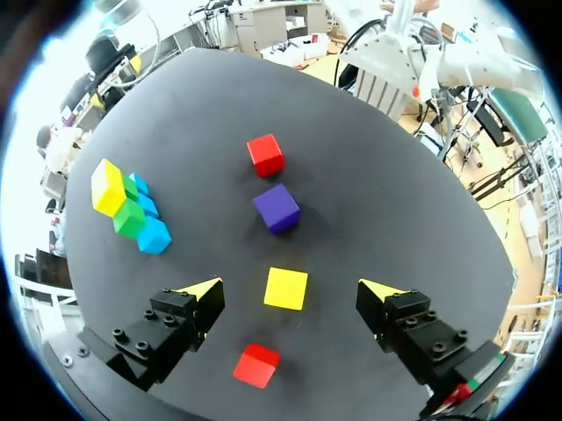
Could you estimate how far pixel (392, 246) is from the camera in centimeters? Somewhere near 16.9 centimetres.
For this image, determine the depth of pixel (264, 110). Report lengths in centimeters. It's roughly 23.8 centimetres from the lens.
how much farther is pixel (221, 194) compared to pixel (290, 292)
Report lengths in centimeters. Close to 6.3 centimetres.
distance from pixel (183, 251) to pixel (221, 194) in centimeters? Just about 7.9 centimetres.
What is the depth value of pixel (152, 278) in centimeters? Pixel (152, 278) sits about 16.9 centimetres away.
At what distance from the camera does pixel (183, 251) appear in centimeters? I'd estimate 17.9 centimetres.
